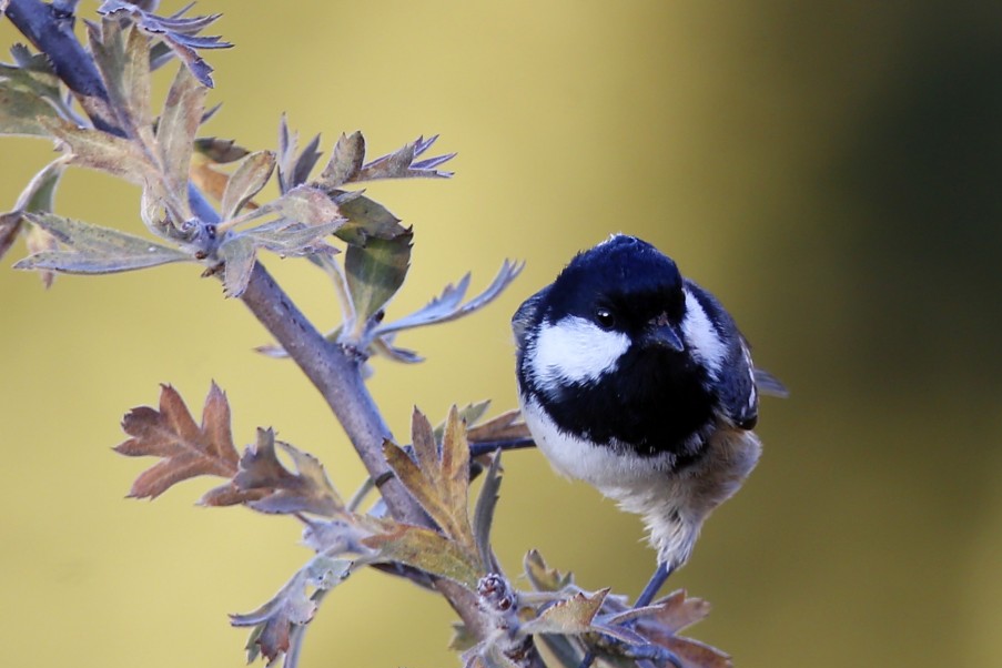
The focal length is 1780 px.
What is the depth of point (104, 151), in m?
0.208
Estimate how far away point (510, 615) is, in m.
0.214
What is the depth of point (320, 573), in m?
0.213
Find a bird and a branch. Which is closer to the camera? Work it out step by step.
Bird: pixel (639, 392), depth ≈ 30.6 cm
Branch: pixel (366, 445), depth ≈ 22.4 cm
Compare the depths: 22.4 < 30.6
Closer to the camera: branch
